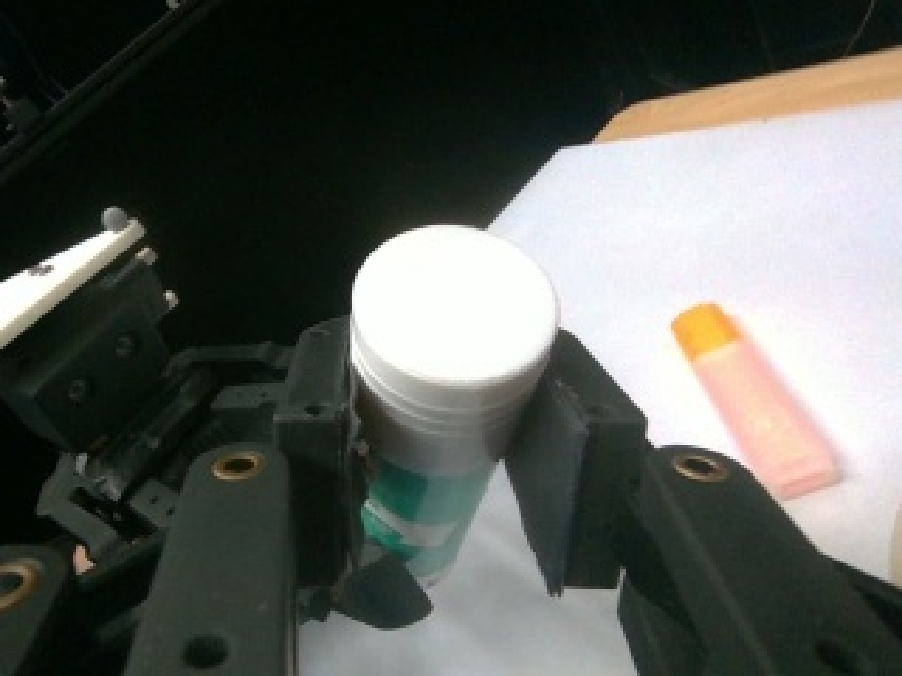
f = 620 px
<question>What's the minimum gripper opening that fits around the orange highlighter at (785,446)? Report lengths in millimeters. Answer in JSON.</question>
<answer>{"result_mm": 27}</answer>
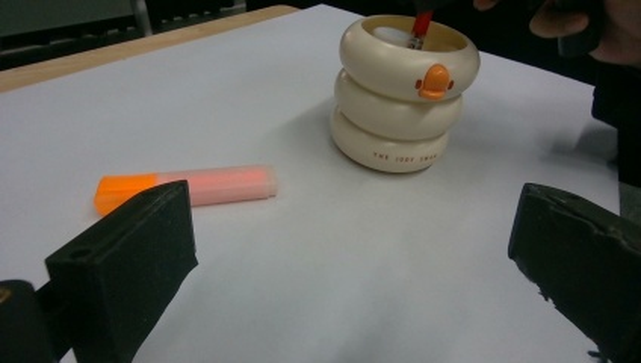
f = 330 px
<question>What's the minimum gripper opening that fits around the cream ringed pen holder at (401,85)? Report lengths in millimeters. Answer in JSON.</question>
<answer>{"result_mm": 97}</answer>
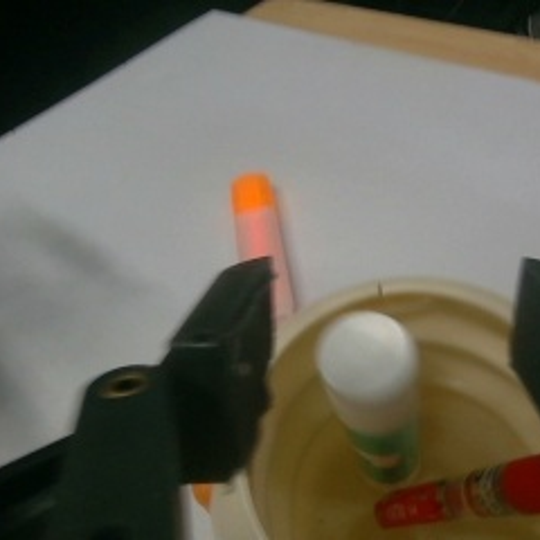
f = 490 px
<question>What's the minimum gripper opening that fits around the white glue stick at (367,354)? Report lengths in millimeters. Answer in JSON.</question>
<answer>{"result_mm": 23}</answer>
